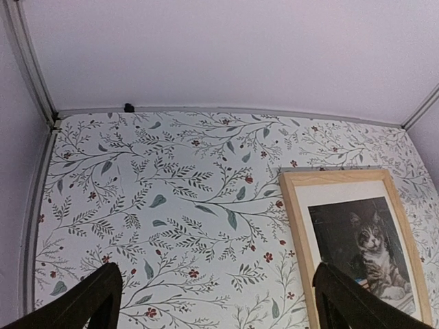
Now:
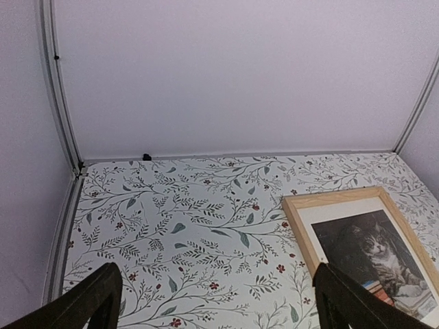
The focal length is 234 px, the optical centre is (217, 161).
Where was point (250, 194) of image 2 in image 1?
[243, 162]
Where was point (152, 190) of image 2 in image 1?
[131, 151]
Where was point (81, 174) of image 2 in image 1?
[55, 128]
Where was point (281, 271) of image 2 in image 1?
[268, 260]
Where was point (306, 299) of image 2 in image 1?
[290, 293]
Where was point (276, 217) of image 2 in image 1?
[271, 194]
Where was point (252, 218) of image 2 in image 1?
[243, 193]
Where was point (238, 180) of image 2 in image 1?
[232, 143]
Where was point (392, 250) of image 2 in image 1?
[385, 246]
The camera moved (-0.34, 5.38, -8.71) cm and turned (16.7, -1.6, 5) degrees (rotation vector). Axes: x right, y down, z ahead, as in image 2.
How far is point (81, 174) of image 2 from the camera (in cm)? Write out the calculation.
Match in image 1: (55, 128)
Lens distortion: too large to triangulate
Depth ≈ 52.9 cm
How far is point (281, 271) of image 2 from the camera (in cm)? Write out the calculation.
Match in image 1: (268, 260)
Lens distortion: too large to triangulate
Depth ≈ 38.5 cm
